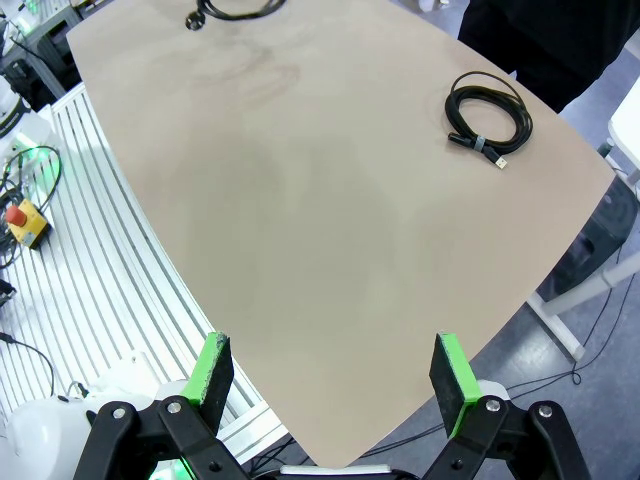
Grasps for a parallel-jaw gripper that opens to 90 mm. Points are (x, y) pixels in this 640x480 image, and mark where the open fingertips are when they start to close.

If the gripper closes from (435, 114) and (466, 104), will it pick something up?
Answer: No

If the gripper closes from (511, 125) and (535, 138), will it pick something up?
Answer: Yes

